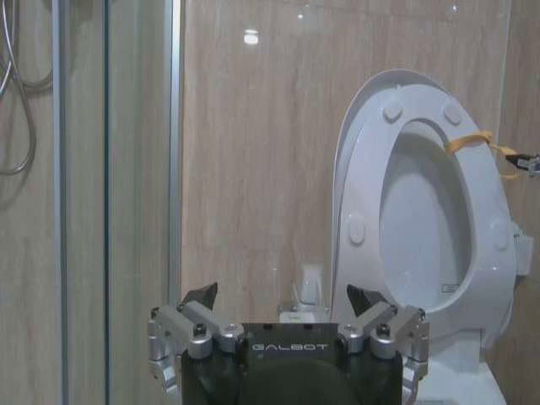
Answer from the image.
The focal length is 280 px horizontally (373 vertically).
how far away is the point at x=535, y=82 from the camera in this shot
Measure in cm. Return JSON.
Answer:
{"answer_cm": 81.1}
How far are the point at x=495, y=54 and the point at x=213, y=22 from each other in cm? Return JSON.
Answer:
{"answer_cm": 93.7}
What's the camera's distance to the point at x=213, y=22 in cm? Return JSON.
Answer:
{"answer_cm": 82.9}
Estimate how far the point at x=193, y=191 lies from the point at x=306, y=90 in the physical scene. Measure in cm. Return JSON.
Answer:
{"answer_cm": 42.2}
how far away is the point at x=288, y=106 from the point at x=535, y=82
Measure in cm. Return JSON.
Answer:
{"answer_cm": 74.7}
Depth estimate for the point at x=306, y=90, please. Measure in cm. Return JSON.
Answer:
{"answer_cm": 86.2}
